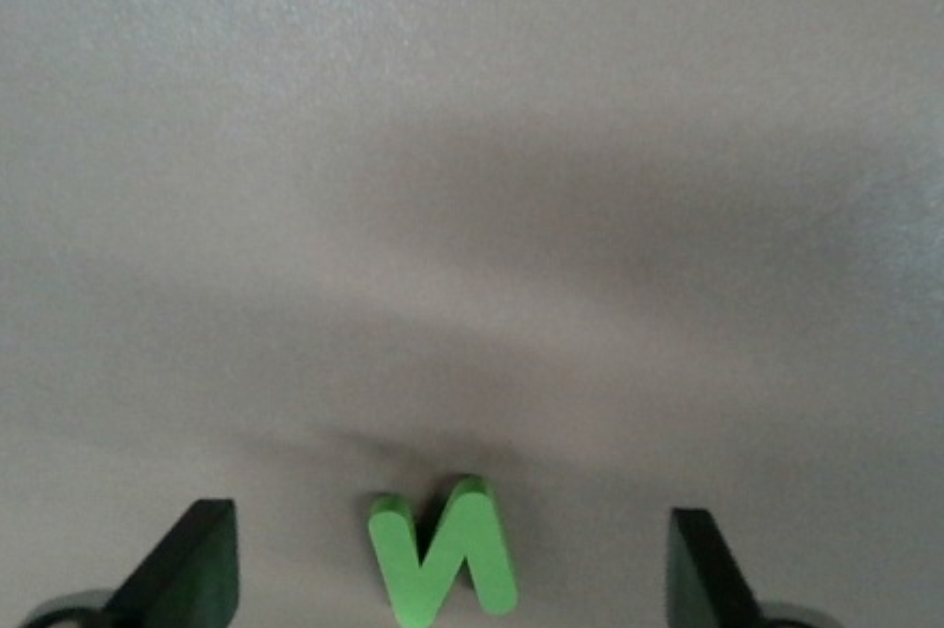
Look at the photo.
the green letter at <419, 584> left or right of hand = left
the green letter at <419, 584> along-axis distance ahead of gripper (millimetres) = 32
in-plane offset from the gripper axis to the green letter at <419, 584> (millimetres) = left 10, down 23
